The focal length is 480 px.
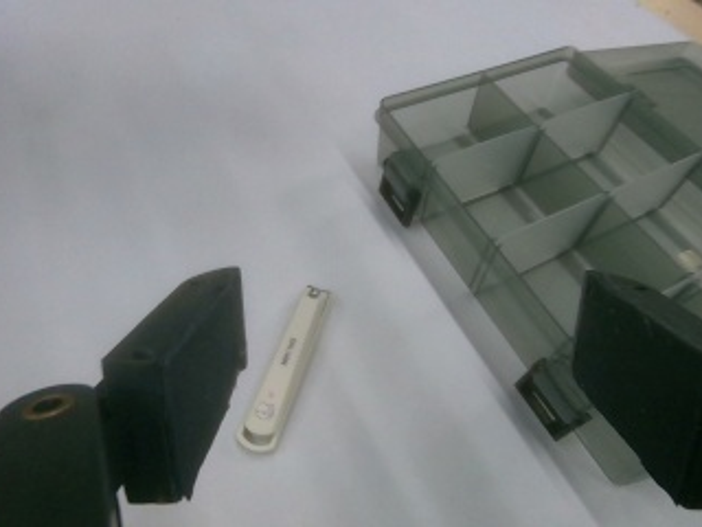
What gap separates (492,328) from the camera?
0.21 m

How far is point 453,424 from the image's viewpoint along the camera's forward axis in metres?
0.19

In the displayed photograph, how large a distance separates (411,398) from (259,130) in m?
0.18

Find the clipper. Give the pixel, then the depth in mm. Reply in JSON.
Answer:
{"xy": [286, 367], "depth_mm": 188}

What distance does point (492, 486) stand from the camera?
0.580 feet

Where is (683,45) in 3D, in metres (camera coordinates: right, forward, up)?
(0.235, 0.327, 0.154)

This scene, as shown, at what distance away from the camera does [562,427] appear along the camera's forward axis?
0.578ft

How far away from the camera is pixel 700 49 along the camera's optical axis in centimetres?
32.8

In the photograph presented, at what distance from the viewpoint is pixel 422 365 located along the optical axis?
20.3 centimetres

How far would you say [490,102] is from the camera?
253 mm

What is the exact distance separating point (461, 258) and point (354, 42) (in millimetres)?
197

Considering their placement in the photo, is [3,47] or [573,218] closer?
[573,218]

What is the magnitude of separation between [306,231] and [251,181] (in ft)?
0.15

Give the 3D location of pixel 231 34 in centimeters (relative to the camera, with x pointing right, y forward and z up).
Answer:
(-8.2, 33.1, 15.9)

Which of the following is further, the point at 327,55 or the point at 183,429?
the point at 327,55

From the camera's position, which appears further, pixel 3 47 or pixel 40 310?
pixel 3 47

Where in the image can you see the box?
[604,187]

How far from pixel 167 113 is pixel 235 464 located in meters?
0.21

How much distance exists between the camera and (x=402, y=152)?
224mm
